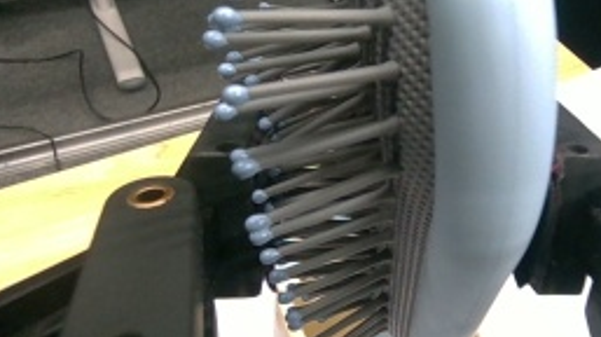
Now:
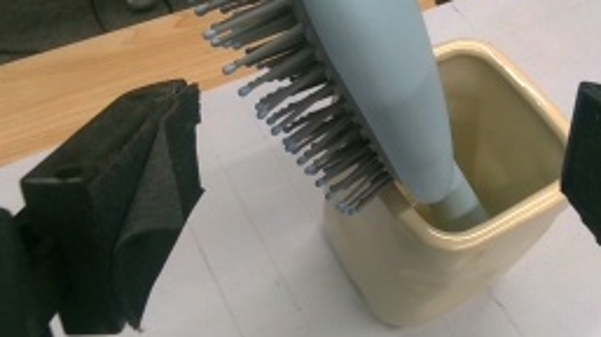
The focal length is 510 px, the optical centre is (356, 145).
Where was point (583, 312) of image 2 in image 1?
out of view
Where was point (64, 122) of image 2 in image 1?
[43, 252]
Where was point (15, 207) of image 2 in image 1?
out of view
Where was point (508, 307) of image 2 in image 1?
out of view
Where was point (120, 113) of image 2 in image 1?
on the gripper
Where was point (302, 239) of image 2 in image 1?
out of view
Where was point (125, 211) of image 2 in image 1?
on the gripper
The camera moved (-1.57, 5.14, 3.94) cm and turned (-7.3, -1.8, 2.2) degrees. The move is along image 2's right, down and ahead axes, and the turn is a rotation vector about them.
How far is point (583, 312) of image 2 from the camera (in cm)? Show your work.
In image 1: out of view, so can't triangulate
Depth by eye ≈ 26.6 cm
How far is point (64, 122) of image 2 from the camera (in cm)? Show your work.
In image 1: (43, 252)
Lens distortion: small
Corrected for the turn = (43, 252) rotated by (7.3, 1.8, -2.2) degrees = (73, 195)
Parallax in y = 195 - 122 = 73 px
Pixels from centre = 195 - 145 = 50 px
Depth = (focal length × move down - pixels from centre × move ahead) / parallax = (510 × 5.14 - 50 × 3.94) / 73 = (2621.4 - 197) / 73 = 2424.4 / 73 = 33.2 cm
